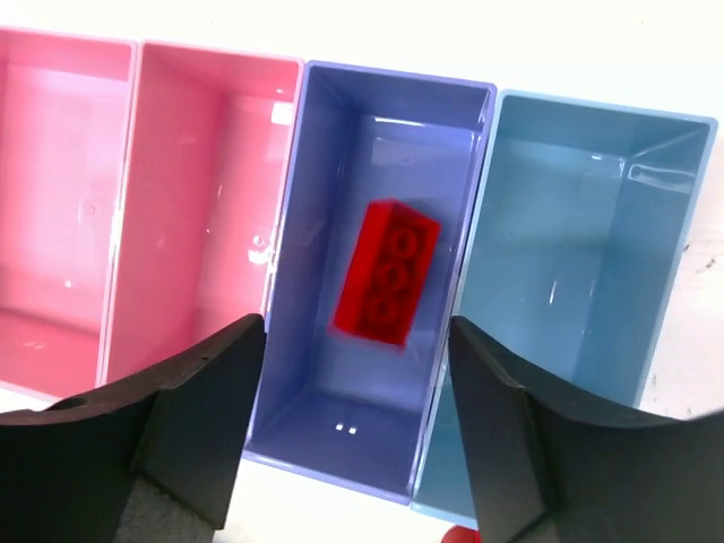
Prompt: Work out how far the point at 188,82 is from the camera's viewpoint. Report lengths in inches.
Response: 8.4 in.

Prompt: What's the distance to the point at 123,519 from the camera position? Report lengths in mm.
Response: 70 mm.

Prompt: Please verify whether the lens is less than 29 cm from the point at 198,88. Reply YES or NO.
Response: YES.

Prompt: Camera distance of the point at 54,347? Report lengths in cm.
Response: 25.5 cm.

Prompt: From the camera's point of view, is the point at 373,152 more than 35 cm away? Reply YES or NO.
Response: NO.

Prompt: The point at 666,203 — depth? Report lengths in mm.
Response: 170 mm.

